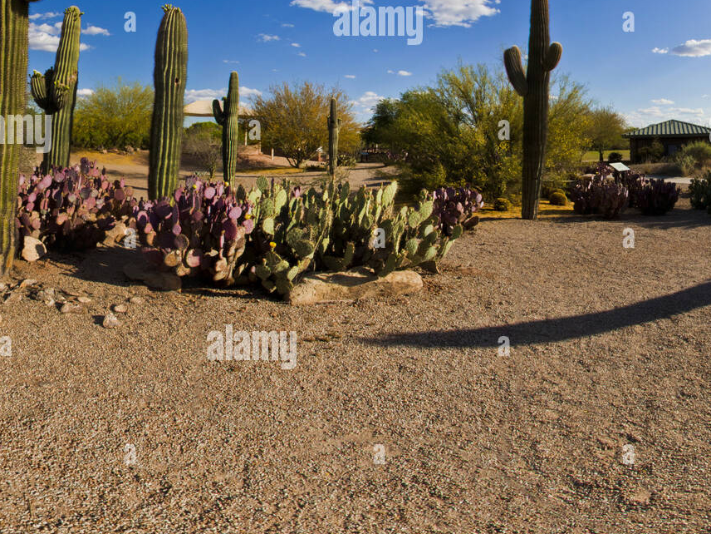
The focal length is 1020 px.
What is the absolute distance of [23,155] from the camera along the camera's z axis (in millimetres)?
10731

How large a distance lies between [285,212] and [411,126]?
11006 mm

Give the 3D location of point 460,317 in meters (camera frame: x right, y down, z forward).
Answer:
(0.71, 0.37, 8.92)

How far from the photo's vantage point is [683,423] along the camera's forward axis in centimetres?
671

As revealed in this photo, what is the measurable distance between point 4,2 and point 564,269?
6.43 m

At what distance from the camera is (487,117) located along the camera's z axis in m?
19.4

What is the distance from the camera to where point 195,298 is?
8.63 meters

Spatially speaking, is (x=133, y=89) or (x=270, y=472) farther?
(x=133, y=89)

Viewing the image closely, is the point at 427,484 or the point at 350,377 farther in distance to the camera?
the point at 350,377

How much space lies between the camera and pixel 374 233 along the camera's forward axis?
9667mm

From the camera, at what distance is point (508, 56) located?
55.6 ft

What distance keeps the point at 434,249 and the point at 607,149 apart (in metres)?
33.8

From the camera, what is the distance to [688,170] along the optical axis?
30.6m

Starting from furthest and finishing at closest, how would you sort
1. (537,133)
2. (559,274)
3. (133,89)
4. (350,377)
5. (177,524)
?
(133,89), (537,133), (559,274), (350,377), (177,524)

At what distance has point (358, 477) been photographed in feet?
17.3

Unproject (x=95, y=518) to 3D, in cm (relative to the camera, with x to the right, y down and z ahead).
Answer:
(-109, 107, 437)

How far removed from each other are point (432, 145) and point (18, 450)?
1535cm

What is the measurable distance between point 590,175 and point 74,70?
38.2ft

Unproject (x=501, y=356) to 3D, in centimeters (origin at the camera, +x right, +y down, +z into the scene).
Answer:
(87, 57, 779)

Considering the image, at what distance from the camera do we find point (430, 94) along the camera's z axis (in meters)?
21.0

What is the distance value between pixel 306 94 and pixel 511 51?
60.5 ft

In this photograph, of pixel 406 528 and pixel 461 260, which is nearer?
pixel 406 528

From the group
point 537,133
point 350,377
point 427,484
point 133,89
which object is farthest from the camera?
point 133,89
